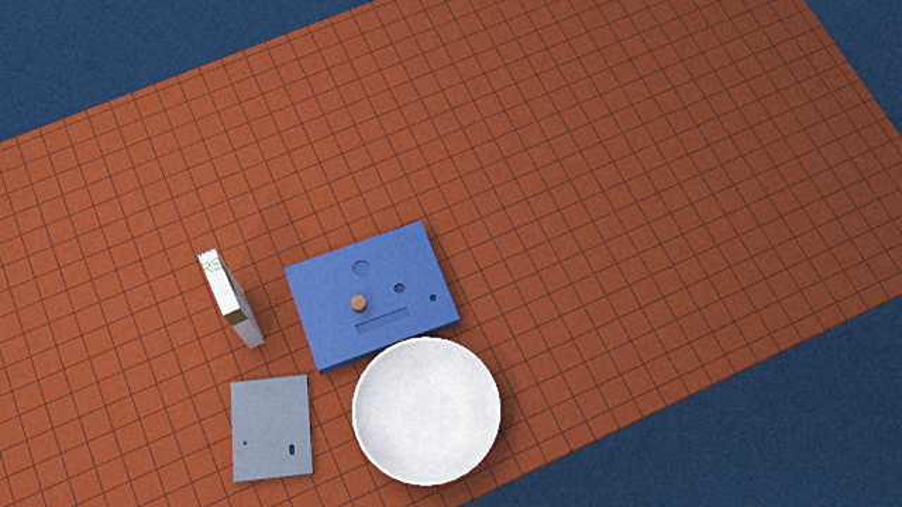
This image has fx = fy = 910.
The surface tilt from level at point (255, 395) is 0°.
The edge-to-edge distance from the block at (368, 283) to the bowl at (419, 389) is 1.1 centimeters.
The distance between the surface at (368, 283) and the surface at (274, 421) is 18.9 centimeters.
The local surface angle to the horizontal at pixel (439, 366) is 36°.
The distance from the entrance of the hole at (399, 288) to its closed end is 0.9 centimeters.
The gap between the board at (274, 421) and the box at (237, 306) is 4.0 centimeters.
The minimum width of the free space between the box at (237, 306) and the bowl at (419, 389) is 12.7 centimeters.
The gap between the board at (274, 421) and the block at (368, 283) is 1.4 centimeters.
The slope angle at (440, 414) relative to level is 0°.
